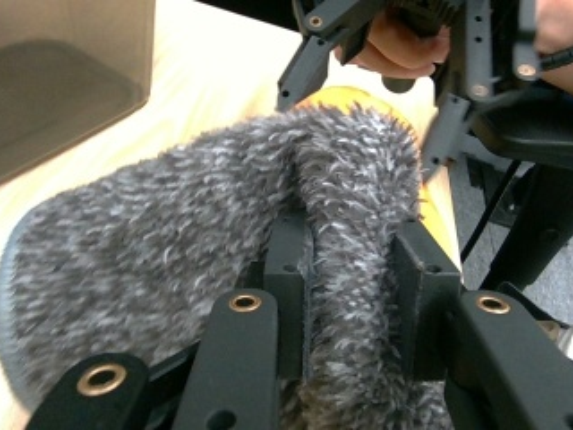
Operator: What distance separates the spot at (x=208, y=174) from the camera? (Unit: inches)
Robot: 4 in
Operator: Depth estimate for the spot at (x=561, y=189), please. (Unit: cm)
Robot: 39 cm
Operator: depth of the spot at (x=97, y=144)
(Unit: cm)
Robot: 28 cm
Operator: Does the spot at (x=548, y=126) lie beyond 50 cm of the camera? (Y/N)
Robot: N
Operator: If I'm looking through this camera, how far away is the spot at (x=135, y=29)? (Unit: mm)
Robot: 257 mm
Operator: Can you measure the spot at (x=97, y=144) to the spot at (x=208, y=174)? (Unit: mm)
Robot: 207 mm
